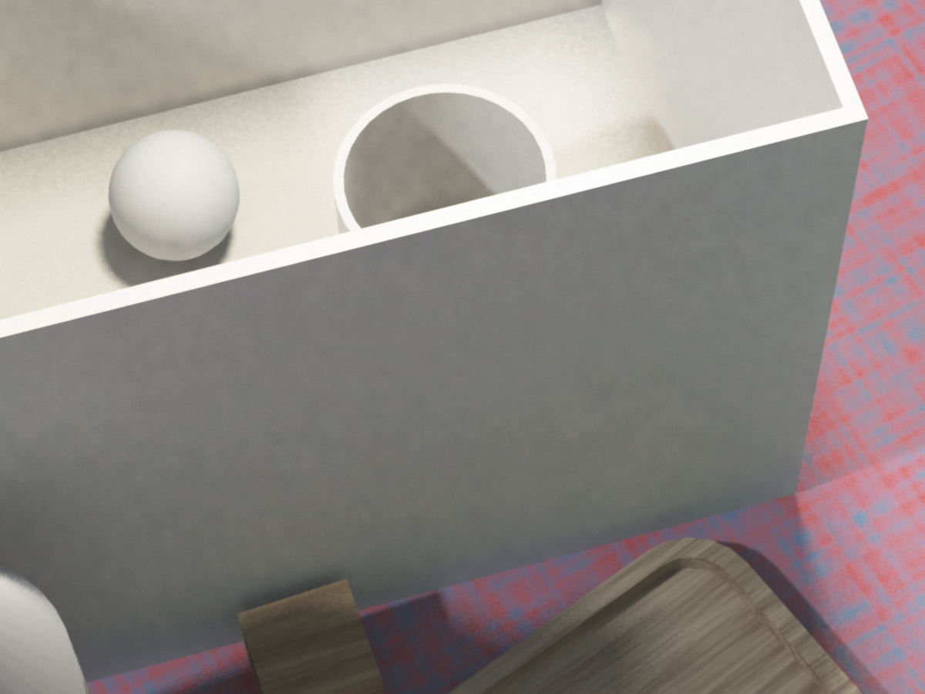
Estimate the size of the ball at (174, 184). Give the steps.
Actual size ~ 4.2 cm
Edge pixels: (174, 129), (174, 260)
Apparent size = 260 - 129 = 131 px
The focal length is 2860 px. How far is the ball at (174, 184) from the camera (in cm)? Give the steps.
Depth = focal length * actual size / apparent size = 2860 * 4.2 / 131 = 91.7 cm
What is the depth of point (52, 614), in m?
0.731
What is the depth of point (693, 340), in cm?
79.2
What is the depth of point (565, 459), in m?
0.836
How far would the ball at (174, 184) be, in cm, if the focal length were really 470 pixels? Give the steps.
Depth = focal length * actual size / apparent size = 470 * 4.2 / 131 = 15.1 cm
